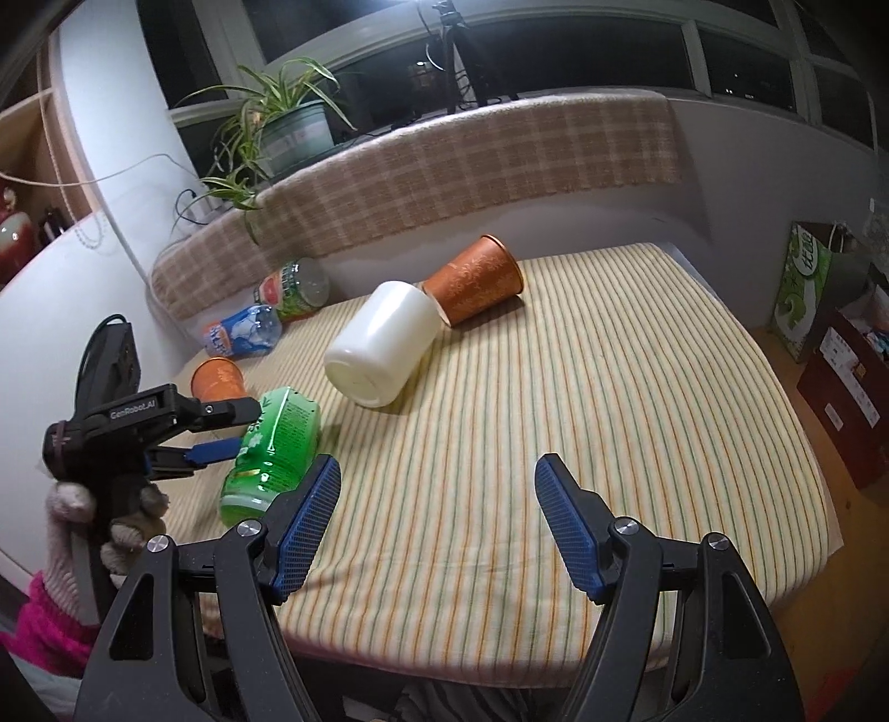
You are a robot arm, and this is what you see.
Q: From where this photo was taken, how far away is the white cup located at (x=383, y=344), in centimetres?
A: Roughly 26.3 cm.
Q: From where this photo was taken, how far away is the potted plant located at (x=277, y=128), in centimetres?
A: Roughly 41.8 cm.
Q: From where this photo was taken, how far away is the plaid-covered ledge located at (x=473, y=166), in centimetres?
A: Roughly 36.6 cm.
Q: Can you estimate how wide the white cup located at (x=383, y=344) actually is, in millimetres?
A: About 66 mm, judging by the image.
